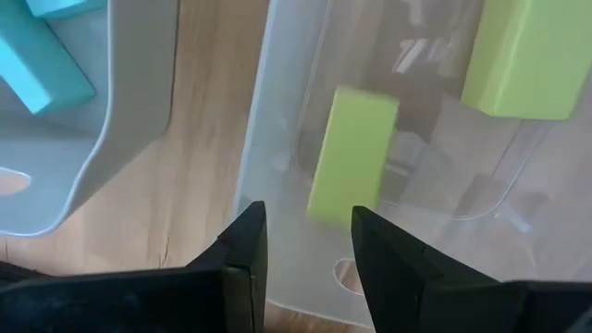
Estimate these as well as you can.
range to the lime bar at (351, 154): 5.0 in
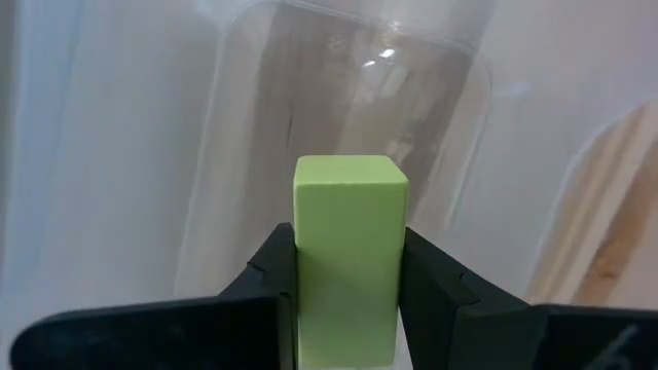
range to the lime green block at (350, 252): 3.5 in
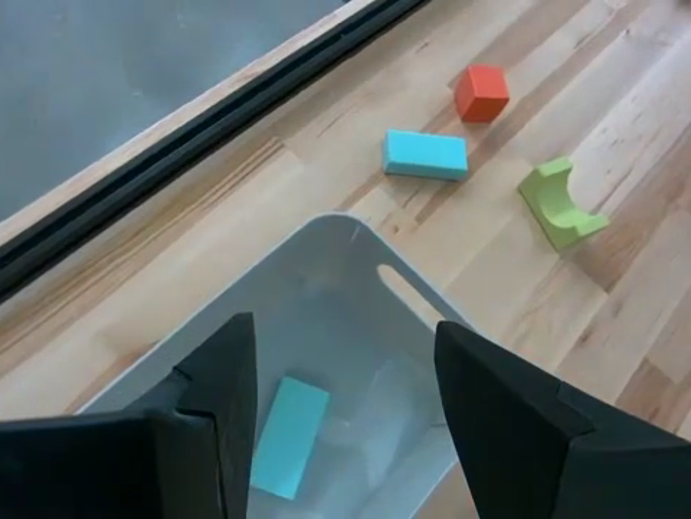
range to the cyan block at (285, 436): 10.1 in
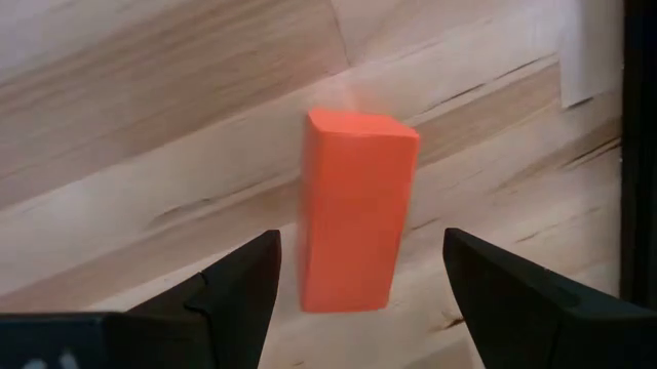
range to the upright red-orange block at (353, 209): 3.9 in
